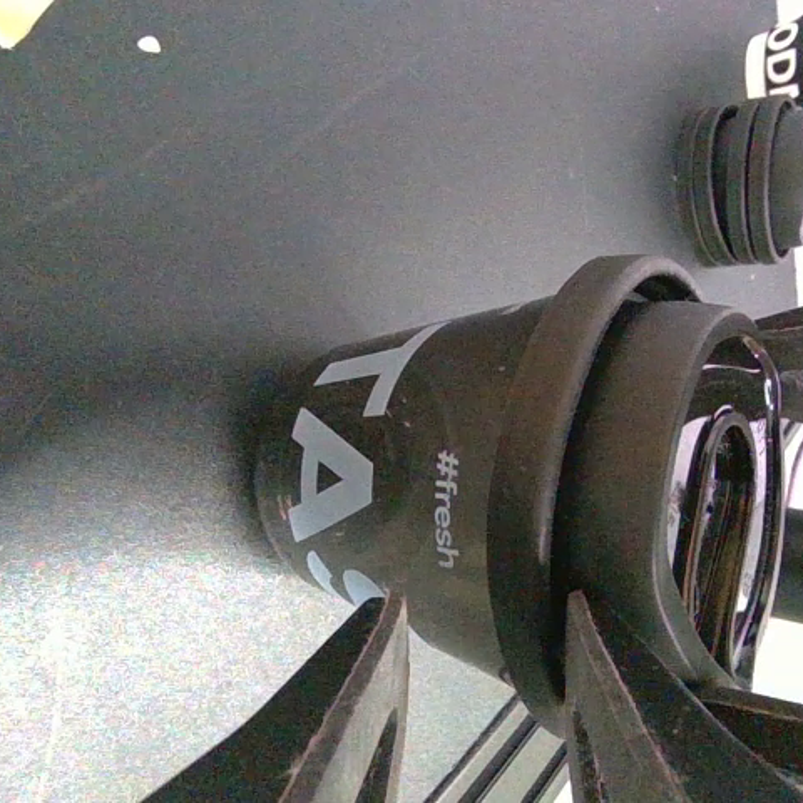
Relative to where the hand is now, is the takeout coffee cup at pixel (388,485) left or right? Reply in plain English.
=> Compared with the jaws, the takeout coffee cup at pixel (388,485) is off to the left.
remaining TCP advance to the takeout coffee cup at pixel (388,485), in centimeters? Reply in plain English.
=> Looking down the gripper's axis, the fingertips are behind the takeout coffee cup at pixel (388,485) by 2.6 centimeters.
